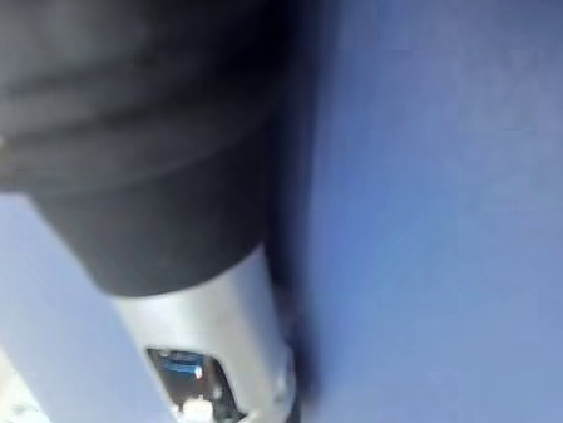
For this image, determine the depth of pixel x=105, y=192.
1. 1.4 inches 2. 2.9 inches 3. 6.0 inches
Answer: 2
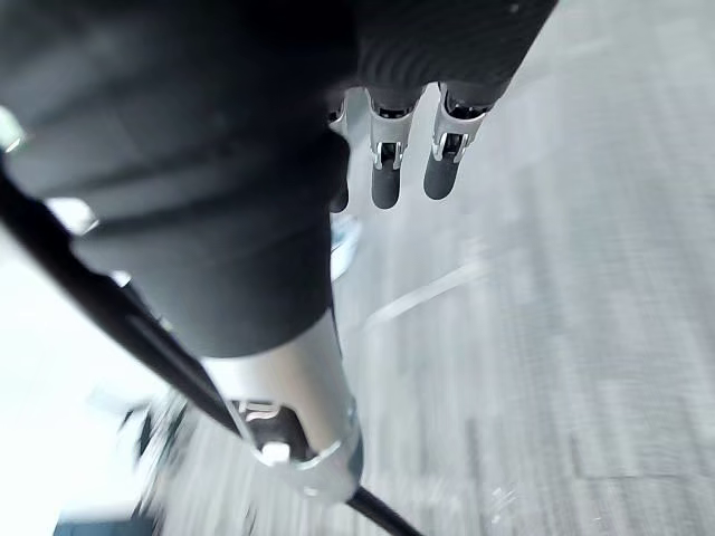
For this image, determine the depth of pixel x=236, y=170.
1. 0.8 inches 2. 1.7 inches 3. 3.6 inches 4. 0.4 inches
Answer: 2
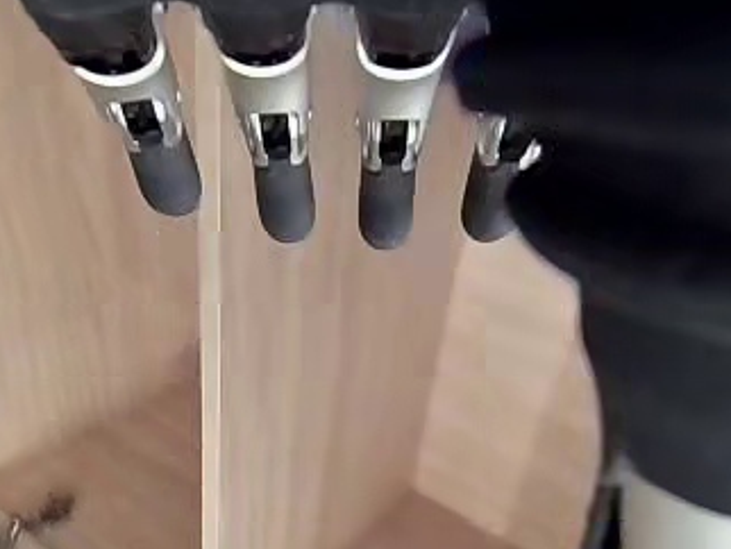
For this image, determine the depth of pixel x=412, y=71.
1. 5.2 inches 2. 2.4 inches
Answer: 1
